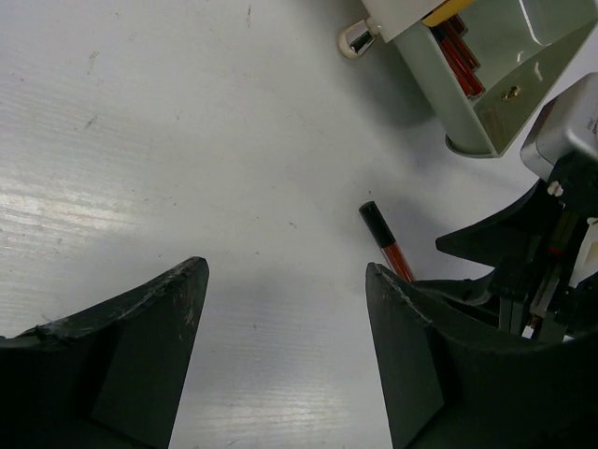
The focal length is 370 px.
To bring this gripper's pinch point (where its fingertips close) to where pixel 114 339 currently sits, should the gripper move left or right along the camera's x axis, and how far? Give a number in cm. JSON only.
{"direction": "left", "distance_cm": 3.3}

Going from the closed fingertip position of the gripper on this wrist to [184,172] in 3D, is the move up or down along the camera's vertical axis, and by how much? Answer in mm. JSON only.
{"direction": "up", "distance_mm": 52}

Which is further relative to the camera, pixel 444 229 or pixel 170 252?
pixel 444 229

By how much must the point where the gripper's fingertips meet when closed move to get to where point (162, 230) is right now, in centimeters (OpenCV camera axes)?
(-7.8, -1.5, 7.6)

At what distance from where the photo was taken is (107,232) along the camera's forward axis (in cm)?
21.1

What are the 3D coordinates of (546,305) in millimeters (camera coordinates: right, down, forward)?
(112, 35, 165)

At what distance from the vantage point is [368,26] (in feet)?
0.901

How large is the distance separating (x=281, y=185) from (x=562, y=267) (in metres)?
0.173

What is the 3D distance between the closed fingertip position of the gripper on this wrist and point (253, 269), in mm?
107

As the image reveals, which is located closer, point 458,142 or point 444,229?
point 458,142

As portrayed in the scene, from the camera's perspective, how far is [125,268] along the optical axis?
0.705 feet

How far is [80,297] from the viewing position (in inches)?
8.00

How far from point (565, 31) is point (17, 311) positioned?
466 mm

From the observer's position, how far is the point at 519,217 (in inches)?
8.76

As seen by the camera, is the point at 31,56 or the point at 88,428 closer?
the point at 88,428

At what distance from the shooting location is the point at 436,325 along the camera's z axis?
0.081 m

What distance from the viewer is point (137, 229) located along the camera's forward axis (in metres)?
0.219

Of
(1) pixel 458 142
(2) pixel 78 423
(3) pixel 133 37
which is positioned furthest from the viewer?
(1) pixel 458 142

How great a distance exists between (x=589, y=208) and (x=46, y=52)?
0.276 metres

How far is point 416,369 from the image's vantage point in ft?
0.278

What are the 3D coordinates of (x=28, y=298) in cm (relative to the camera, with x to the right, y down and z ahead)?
(-14.3, 3.7, 19.2)

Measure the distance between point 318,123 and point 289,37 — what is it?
0.066 metres

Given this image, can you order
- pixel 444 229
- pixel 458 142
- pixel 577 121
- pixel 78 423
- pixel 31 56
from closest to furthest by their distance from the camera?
pixel 78 423 → pixel 577 121 → pixel 31 56 → pixel 458 142 → pixel 444 229

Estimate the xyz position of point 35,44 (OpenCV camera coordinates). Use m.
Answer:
(-0.144, -0.100, 0.198)

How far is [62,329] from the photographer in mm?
77

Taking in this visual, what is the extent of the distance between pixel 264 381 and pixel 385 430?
0.405 ft

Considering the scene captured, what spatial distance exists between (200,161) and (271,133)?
0.186ft
